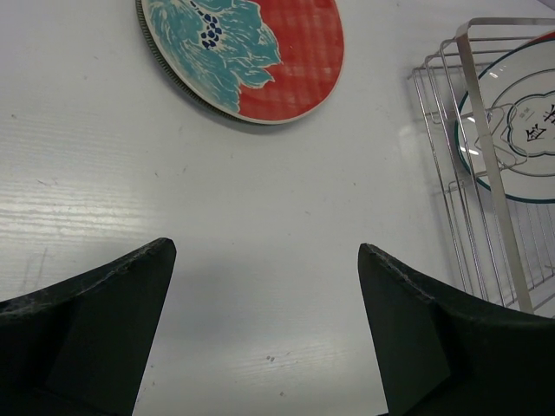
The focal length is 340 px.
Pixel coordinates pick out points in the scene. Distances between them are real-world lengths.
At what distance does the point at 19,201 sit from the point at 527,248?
2.289 ft

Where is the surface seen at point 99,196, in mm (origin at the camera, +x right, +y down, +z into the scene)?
(-154, -13, 292)

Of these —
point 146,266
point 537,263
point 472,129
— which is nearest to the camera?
point 146,266

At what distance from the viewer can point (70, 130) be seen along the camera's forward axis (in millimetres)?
286

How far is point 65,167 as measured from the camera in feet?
0.93

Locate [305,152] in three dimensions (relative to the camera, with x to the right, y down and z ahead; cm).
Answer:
(3.2, -6.7, 39.0)

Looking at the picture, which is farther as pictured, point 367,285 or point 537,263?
point 537,263

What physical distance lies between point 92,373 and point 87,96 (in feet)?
0.91

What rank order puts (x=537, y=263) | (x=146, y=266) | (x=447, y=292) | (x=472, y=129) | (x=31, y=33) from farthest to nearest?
(x=537, y=263) → (x=472, y=129) → (x=31, y=33) → (x=146, y=266) → (x=447, y=292)

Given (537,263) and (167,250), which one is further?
(537,263)

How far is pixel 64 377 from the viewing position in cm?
7.6

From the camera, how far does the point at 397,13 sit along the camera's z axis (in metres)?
0.48

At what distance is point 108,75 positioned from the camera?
0.30 metres

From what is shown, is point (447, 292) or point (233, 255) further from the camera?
point (233, 255)

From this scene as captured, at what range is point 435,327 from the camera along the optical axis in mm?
76

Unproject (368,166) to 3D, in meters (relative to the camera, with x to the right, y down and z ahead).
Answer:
(0.114, -0.056, 0.429)

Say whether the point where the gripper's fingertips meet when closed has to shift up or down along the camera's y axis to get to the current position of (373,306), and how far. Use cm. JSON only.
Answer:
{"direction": "down", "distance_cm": 1.8}

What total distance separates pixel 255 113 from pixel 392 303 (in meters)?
0.26

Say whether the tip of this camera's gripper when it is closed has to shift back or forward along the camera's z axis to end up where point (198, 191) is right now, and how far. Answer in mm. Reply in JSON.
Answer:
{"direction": "forward", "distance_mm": 181}

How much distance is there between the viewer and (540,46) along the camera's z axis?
40.4 cm

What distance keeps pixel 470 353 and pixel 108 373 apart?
0.302ft

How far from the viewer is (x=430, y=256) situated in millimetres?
466

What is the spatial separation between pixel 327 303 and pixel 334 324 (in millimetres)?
26

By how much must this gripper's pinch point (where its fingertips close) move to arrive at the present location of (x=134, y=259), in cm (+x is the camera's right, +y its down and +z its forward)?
(-4.2, 0.0, -3.4)

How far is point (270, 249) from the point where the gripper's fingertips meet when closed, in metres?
0.21

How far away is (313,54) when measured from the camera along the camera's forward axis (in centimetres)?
37.3

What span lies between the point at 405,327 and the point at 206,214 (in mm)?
262
